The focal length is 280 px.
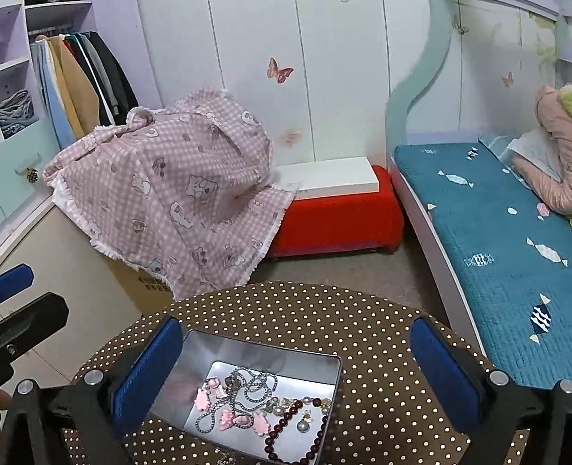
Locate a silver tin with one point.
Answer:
[333,376]

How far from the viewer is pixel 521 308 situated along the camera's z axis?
1.651 feet

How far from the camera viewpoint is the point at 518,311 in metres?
0.50

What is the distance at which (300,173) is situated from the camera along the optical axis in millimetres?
1347

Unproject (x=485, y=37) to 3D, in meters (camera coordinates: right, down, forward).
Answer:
(0.979, -0.990, 0.892)

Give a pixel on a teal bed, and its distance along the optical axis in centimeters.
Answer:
(526, 233), 69.2 centimeters

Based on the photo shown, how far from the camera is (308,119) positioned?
1.31 metres

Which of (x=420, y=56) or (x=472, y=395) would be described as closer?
(x=472, y=395)

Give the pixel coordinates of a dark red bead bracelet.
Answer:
[295, 440]

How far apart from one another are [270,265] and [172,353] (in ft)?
4.34

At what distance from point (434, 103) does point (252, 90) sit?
904 mm

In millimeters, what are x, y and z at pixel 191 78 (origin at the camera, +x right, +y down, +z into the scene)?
(-470, -757, 1200)

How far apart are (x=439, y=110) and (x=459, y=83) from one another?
0.19 metres

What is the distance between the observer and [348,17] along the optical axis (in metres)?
0.98

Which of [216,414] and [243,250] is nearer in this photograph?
[216,414]

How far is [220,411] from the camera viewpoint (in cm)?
23.3

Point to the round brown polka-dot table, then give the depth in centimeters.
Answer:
(387, 398), 21.8 centimeters

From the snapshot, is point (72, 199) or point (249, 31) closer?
point (72, 199)

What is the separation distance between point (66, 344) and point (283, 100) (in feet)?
4.54

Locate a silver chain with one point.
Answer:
(249,383)

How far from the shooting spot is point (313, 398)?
0.23 meters

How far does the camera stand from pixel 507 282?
1.893 ft
